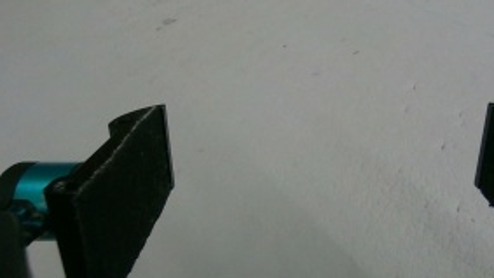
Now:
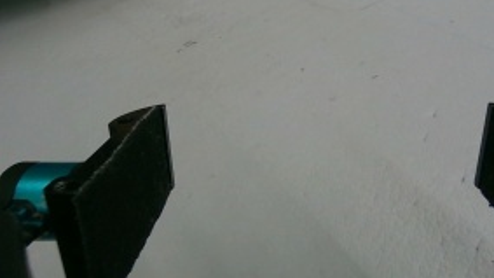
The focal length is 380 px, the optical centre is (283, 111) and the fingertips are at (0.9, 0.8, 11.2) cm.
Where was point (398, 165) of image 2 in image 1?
[382, 135]
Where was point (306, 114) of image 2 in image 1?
[291, 89]
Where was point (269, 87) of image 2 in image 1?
[252, 63]
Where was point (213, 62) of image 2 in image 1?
[194, 39]
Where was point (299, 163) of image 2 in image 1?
[287, 137]
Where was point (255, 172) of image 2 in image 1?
[244, 147]
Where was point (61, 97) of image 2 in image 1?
[38, 78]
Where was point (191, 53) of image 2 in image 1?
[171, 31]
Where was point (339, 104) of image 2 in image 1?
[323, 78]
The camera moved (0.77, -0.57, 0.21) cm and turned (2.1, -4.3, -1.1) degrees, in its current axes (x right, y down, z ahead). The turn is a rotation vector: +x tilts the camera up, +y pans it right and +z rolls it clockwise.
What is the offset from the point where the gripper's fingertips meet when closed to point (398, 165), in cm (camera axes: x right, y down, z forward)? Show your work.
Match in image 1: (382, 135)
Lens distortion: small
With the camera's turn undone = (382, 135) rotated by (-2.1, 4.3, 1.1) degrees = (413, 152)
Shift in x = 413 - 398 = 15 px
Pixels from centre = 413 - 283 = 130 px
Depth = (focal length * move right - pixels from centre * move ahead) / shift = (380 * 0.77 - 130 * 0.21) / 15 = (292.6 - 27.3) / 15 = 265.3 / 15 = 17.7 cm
Right of the camera = (x - centre x) * depth / focal length = (398 - 283) * 17.7 / 380 = 5.4 cm
Down from the camera = (y - centre y) * depth / focal length = (165 - 111) * 17.7 / 380 = 2.5 cm
From the fingertips = (right, down, depth) - fingertips = (5.4, 2.5, 17.7) - (0.9, 0.8, 11.2) = (4.5, 1.7, 6.5) cm
Would the fingertips close on that exact spot? no
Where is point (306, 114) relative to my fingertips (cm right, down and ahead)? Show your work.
Match in image 1: (291, 89)
Lens distortion: small
With the camera's turn undone = (291, 89) rotated by (-2.1, 4.3, 1.1) degrees = (320, 103)
Shift in x = 320 - 306 = 14 px
Pixels from centre = 320 - 283 = 37 px
Depth = (focal length * move right - pixels from centre * move ahead) / shift = (380 * 0.77 - 37 * 0.21) / 14 = (292.6 - 7.77) / 14 = 284.83 / 14 = 20.3 cm
Right of the camera = (x - centre x) * depth / focal length = (306 - 283) * 20.3 / 380 = 1.2 cm
Down from the camera = (y - centre y) * depth / focal length = (114 - 111) * 20.3 / 380 = 0.2 cm
From the fingertips = (right, down, depth) - fingertips = (1.2, 0.2, 20.3) - (0.9, 0.8, 11.2) = (0.3, -0.6, 9.1) cm
Would the fingertips close on that exact spot? no
